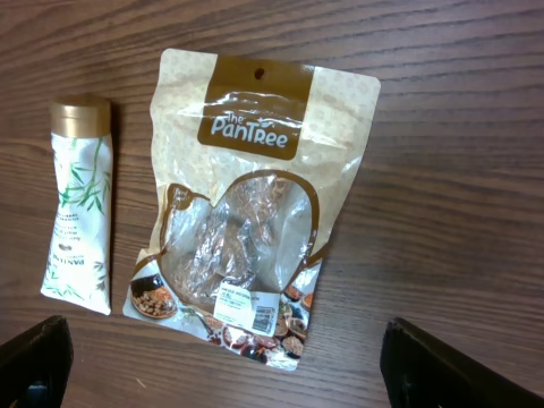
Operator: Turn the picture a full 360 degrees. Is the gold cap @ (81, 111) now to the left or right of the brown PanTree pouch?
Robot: left
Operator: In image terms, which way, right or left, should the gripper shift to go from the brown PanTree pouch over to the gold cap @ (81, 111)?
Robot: left
